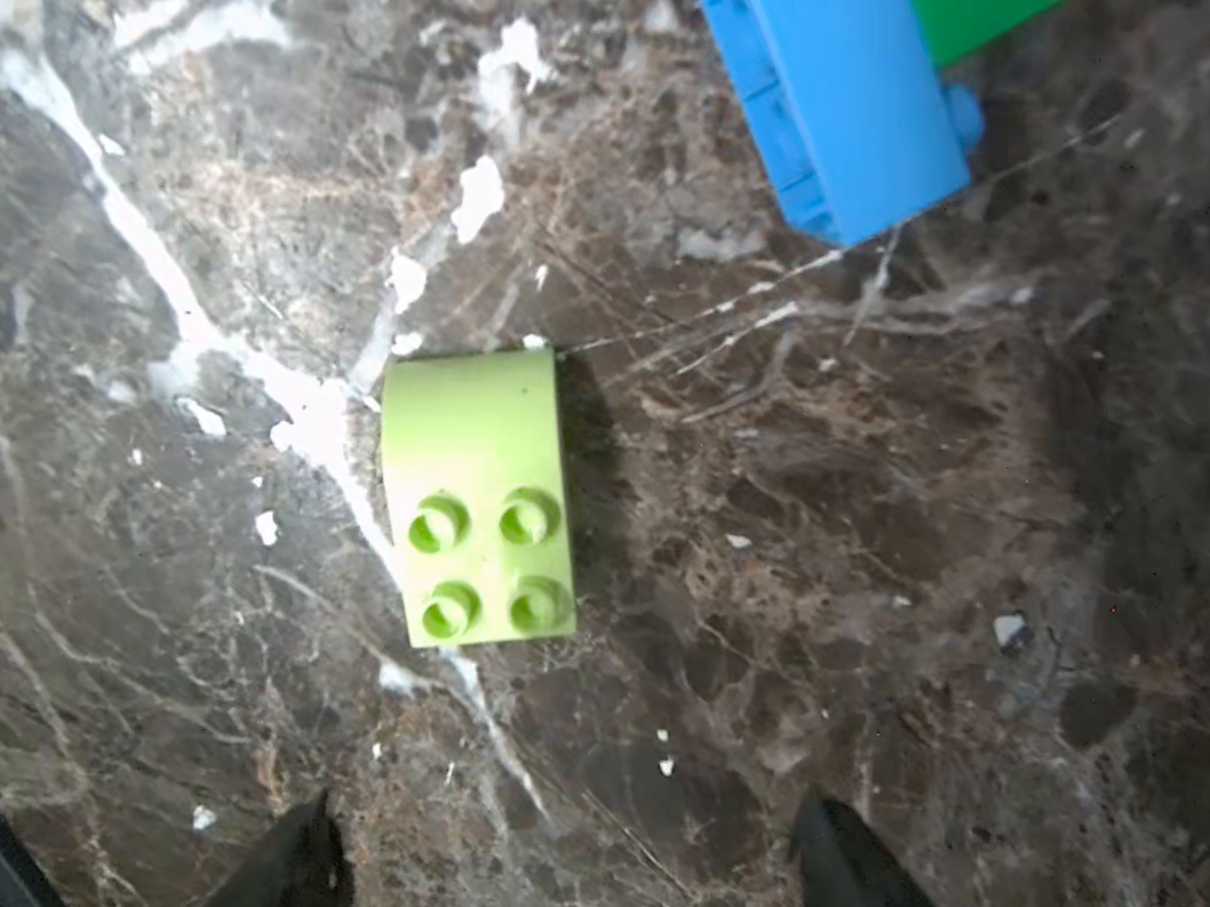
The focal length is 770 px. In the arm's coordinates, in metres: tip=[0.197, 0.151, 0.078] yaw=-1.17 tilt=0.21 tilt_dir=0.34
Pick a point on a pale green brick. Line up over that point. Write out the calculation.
Pale green brick: at (480, 508)
Going straight down, the gripper lands at: (561, 617)
Gap right in the picture ≈ -0.014 m
Gap up in the picture ≈ 0.020 m
Picture right, in the arm's axes = (cos(yaw), sin(yaw)) = (cos(-1.17), sin(-1.17)) = (0.390, -0.921)
Picture up, in the arm's axes = (-sin(yaw), cos(yaw)) = (0.921, 0.390)
Move = gap right * picture right + gap up * picture up = -0.014 * (0.390, -0.921) + 0.020 * (0.921, 0.390) = (0.013, 0.021) m
Target = tip + move = (0.197, 0.151) + (0.013, 0.021) = (0.210, 0.172) m
Length of the move = sqrt(0.013^2 + 0.021^2) = 0.025 m
Already lined up (within 0.02 m)? 0.025 >= 0.02, so no
